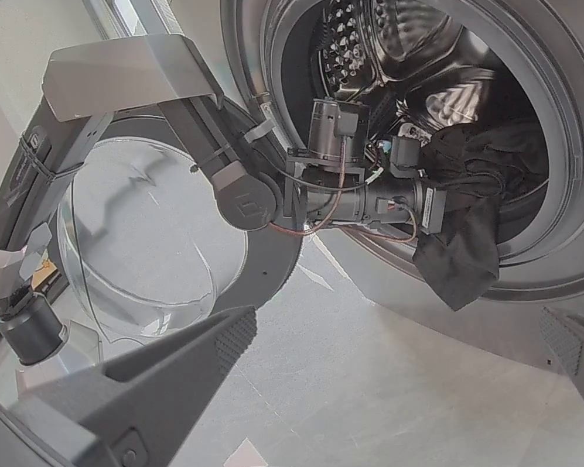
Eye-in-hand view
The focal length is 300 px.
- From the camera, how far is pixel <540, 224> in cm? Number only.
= 18.7
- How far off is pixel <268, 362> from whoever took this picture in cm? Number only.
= 78.8
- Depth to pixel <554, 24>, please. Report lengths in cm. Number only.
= 8.6
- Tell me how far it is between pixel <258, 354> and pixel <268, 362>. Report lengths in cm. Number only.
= 4.9
